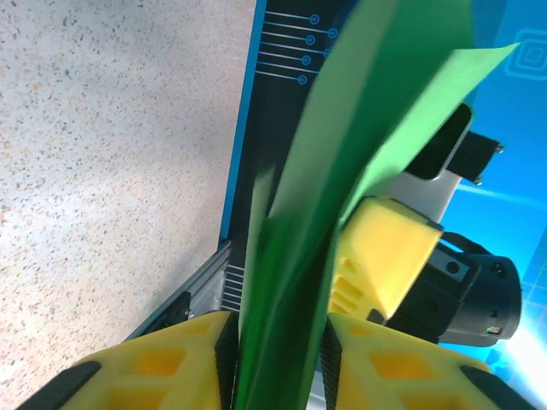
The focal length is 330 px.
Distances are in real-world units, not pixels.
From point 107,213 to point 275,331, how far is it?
0.904 feet

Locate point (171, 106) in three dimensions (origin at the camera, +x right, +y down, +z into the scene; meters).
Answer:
(-0.115, -0.111, 0.374)

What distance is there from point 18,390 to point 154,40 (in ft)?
1.04

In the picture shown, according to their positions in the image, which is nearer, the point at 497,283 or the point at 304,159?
the point at 304,159

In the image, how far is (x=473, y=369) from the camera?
6.1 centimetres

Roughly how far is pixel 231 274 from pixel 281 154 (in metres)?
0.30

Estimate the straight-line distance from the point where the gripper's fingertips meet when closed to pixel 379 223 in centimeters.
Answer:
4.2

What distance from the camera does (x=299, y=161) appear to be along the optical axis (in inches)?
4.04

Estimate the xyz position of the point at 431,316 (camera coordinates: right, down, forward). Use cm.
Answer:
(7.4, 5.2, 15.4)

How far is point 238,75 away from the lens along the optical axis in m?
0.56

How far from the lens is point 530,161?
0.57 metres

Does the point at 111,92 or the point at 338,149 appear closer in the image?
the point at 338,149

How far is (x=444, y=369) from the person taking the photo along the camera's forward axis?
0.199 ft

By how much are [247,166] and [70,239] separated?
0.46 metres

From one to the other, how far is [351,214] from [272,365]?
0.149 feet

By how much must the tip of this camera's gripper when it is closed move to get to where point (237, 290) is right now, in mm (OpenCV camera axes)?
(-86, 168, 686)

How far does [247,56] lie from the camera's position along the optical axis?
0.58 m

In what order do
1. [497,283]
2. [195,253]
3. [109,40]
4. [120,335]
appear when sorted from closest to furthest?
[497,283] < [109,40] < [120,335] < [195,253]

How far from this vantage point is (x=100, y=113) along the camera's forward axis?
268mm

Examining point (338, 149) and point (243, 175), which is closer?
point (338, 149)

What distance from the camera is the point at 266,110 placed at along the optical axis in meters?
0.67

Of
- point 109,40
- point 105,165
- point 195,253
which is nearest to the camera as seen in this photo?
point 109,40

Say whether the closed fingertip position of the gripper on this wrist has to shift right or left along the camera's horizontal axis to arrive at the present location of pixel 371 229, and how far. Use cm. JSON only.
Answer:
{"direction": "right", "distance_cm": 2.8}

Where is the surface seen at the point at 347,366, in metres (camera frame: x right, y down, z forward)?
(0.014, 0.031, 0.063)

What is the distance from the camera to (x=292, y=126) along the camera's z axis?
26.20 inches

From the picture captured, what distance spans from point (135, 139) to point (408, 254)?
29.2cm

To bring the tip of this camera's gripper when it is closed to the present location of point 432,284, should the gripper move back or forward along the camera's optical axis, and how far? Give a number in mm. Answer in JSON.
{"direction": "forward", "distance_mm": 67}
